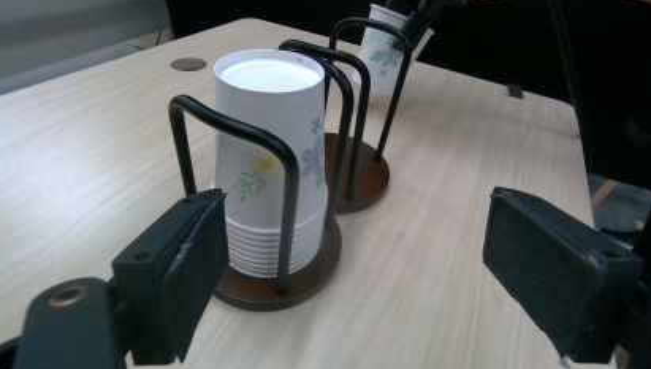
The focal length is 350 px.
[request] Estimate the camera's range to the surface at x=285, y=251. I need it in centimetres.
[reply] 18.2
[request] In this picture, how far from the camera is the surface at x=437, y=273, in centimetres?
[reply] 25.2
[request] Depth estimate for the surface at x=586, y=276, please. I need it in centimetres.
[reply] 6.4
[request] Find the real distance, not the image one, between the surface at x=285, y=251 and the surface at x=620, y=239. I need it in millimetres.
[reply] 1448
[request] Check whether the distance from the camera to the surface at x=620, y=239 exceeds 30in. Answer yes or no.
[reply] yes
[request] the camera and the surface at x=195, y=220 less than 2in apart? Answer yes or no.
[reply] no
